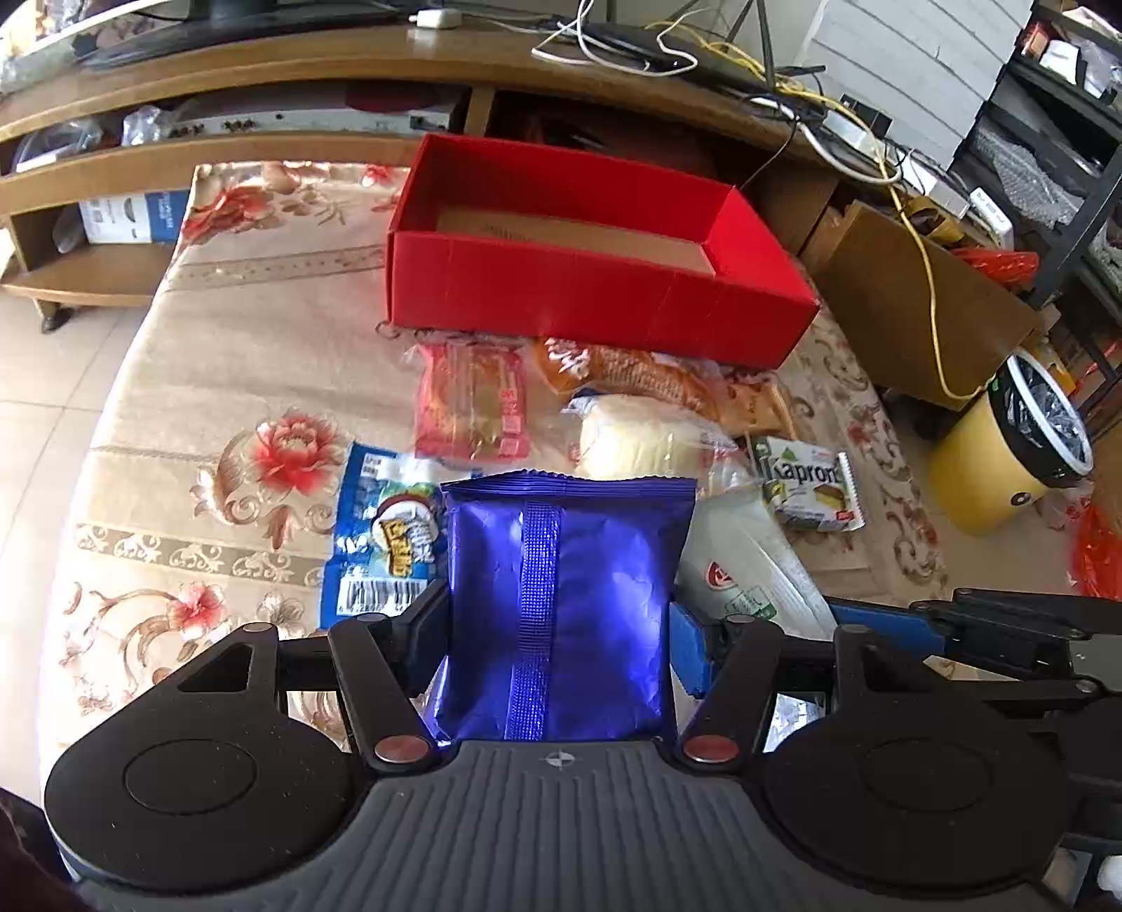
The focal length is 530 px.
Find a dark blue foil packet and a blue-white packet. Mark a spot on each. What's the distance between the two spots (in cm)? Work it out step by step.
Dark blue foil packet: at (562, 568), depth ≈ 13.5 cm
Blue-white packet: at (391, 549), depth ≈ 21.4 cm
Gap across the image ≈ 7.3 cm
Depth gap = 21.4 − 13.5 = 7.9 cm
Total distance = √(gap across the image² + depth gap²) = √(7.3² + 7.9²) = 10.8 cm
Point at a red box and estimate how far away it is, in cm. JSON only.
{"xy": [469, 257], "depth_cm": 27.3}
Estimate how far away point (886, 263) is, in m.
0.49
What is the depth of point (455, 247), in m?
0.27
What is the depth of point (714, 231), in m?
0.45
